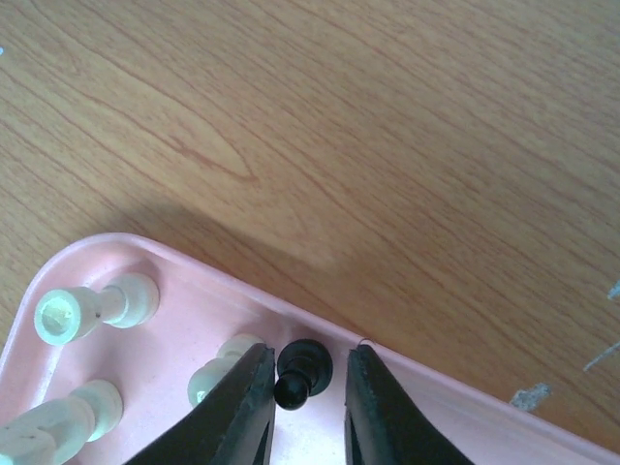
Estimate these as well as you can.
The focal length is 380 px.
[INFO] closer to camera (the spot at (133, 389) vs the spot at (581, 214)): the spot at (581, 214)
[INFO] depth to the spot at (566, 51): 10.0 cm
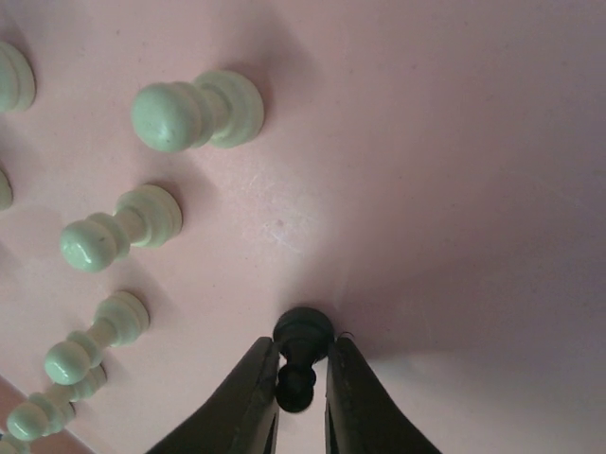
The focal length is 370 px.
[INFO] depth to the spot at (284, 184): 8.5 cm
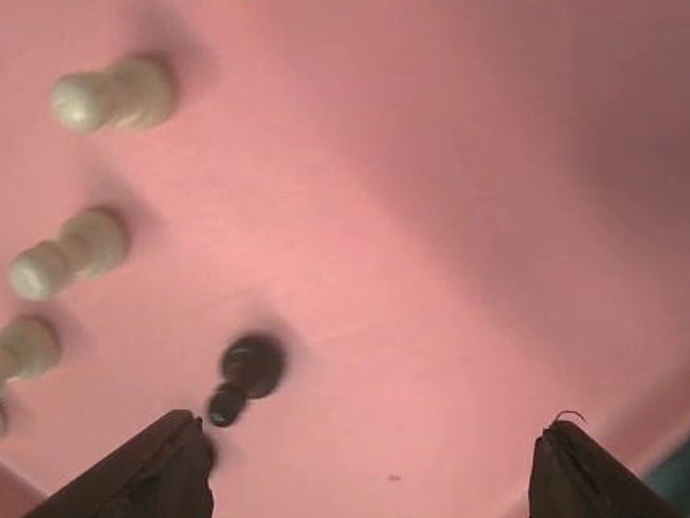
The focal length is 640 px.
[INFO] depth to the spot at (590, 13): 11.8 cm
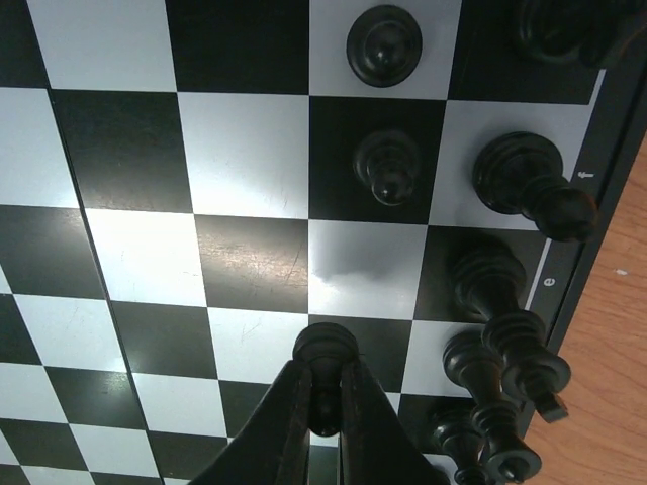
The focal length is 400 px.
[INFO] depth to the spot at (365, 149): 9.1 cm
